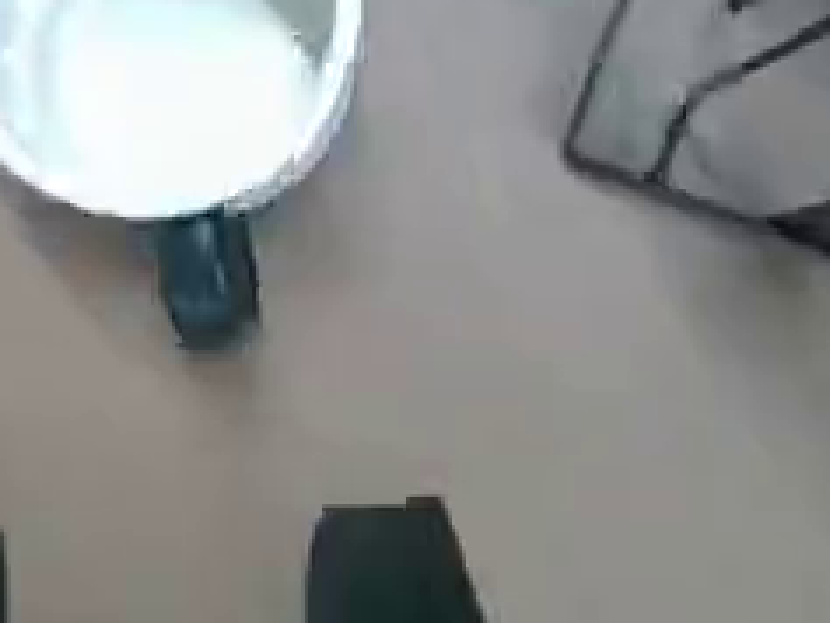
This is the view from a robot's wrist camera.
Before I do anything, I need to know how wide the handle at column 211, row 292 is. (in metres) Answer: 0.022m
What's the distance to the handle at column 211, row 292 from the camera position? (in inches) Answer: 12.0in
